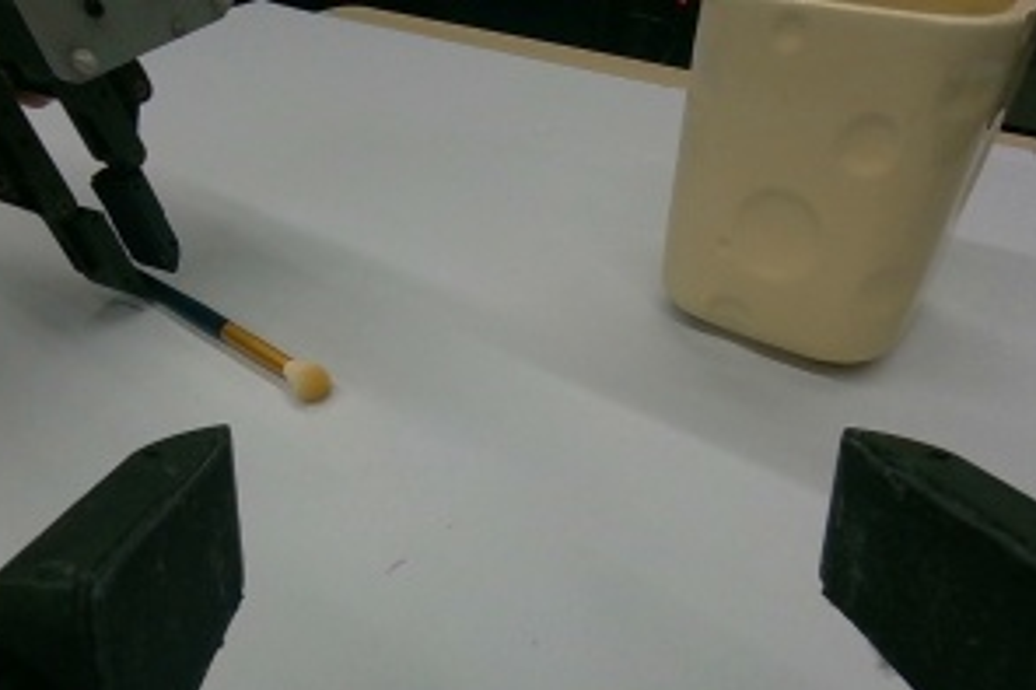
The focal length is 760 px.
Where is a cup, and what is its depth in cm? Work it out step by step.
Pixel: (848, 92)
Opposite edges: (683, 141), (967, 186)
Size in the image = √((967 − 683)² + (186 − 141)²) = 288 px
True size ≈ 7.9 cm
Depth = focal length × true size / size in the image = 760 × 7.9 / 288 = 20.8 cm
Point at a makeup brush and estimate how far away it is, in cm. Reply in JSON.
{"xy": [302, 376], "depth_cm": 24.6}
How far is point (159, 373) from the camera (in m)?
0.27
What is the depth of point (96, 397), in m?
0.26
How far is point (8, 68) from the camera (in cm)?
23.2
